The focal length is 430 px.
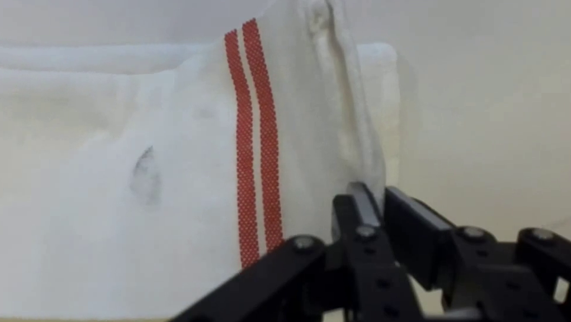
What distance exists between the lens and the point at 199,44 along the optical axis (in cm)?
26.8

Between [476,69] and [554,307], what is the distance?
0.805 feet

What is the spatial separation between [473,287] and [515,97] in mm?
254

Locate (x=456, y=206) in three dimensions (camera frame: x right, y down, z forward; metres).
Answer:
(0.125, 0.033, 0.313)

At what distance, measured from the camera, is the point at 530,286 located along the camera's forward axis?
3.86 inches

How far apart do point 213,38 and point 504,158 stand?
225mm

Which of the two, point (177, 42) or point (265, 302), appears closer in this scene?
point (265, 302)

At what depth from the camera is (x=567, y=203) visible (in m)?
0.32

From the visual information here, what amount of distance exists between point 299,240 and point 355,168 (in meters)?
0.05

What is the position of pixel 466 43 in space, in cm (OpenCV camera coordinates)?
(12.5, -8.1, 29.8)

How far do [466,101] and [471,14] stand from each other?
0.193 feet

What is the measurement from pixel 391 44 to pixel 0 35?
9.21 inches

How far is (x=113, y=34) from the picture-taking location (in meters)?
0.26

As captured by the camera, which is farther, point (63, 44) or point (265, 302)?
point (63, 44)

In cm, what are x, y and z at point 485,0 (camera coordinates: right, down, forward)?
(13.6, -10.9, 29.3)

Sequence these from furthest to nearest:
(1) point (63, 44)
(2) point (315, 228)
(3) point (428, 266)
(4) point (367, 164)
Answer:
(1) point (63, 44)
(2) point (315, 228)
(4) point (367, 164)
(3) point (428, 266)

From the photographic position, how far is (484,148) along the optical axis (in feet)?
1.03

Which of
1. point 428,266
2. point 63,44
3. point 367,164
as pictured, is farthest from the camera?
point 63,44

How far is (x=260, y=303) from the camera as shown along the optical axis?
0.319ft

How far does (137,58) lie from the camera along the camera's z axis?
26.2 centimetres

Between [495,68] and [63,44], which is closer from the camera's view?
[63,44]

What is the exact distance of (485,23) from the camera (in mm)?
296

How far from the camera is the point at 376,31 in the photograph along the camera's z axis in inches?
11.24
